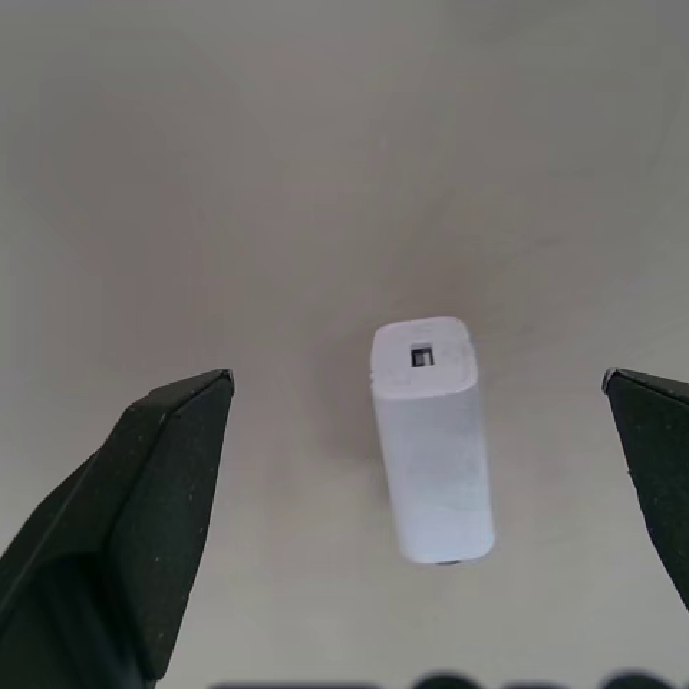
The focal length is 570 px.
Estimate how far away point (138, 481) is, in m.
0.07
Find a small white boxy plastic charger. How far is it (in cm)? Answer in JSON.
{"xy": [432, 438], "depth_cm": 10.7}
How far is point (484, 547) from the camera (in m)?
0.12
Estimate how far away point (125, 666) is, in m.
0.07
